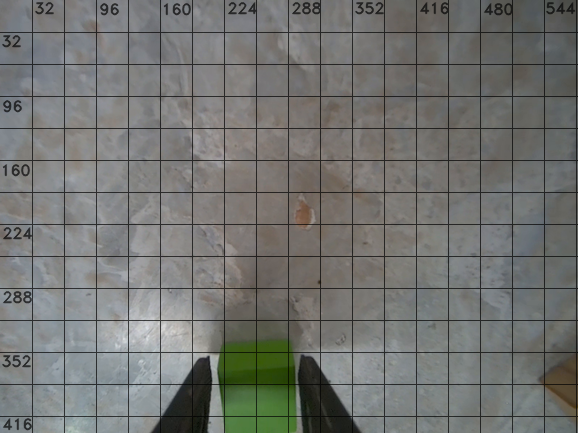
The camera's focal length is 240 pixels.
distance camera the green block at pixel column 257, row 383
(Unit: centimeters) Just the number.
8.8
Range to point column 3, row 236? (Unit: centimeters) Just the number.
7.9
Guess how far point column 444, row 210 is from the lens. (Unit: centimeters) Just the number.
10.2
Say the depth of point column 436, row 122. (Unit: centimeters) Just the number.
9.5
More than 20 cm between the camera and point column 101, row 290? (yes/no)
No
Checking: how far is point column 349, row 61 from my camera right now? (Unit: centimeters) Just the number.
8.7
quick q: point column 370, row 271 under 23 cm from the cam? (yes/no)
Yes
